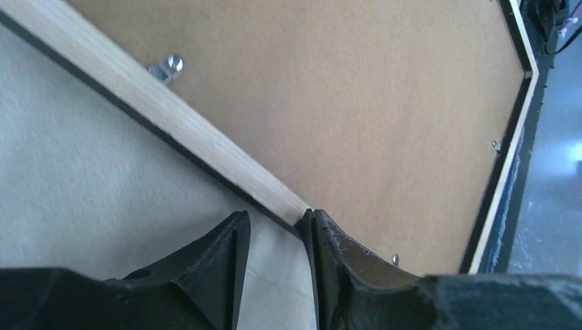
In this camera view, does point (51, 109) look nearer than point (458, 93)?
Yes

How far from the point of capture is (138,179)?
0.124 meters

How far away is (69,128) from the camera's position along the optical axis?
0.110m

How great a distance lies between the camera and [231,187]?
0.478ft

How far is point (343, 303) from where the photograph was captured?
69 mm

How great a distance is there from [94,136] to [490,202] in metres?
0.337

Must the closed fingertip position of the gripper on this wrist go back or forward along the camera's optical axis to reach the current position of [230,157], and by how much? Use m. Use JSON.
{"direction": "back", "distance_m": 0.019}

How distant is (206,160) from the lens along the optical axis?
0.124 m

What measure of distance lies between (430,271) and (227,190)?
19.6 cm

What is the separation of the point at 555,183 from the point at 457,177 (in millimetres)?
337

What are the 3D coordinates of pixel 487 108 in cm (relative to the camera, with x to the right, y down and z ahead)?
(19.9, -6.2, 30.3)

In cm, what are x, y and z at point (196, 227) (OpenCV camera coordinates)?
(-4.7, 2.8, 13.9)

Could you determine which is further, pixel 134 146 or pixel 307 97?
pixel 307 97

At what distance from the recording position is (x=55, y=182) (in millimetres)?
108

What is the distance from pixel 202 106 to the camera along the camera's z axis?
13.4 centimetres

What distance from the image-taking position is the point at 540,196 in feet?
1.416

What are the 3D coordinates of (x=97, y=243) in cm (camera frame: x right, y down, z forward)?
(-7.9, 3.0, 11.7)

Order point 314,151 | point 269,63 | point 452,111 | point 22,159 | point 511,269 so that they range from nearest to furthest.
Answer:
1. point 22,159
2. point 269,63
3. point 314,151
4. point 452,111
5. point 511,269

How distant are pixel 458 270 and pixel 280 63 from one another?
25.5 cm

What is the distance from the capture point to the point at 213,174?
0.460 feet

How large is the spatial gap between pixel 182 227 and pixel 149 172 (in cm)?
2.9

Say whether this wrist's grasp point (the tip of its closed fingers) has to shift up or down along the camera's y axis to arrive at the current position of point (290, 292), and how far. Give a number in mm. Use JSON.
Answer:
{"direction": "down", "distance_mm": 49}

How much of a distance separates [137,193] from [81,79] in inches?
1.90

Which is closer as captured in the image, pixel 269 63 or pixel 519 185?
pixel 269 63

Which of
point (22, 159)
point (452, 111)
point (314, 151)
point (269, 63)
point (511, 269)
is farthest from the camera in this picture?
point (511, 269)

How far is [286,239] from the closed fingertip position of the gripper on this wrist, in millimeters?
29

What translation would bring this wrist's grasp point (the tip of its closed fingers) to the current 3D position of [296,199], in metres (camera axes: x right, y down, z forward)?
(0.008, -0.009, 0.006)
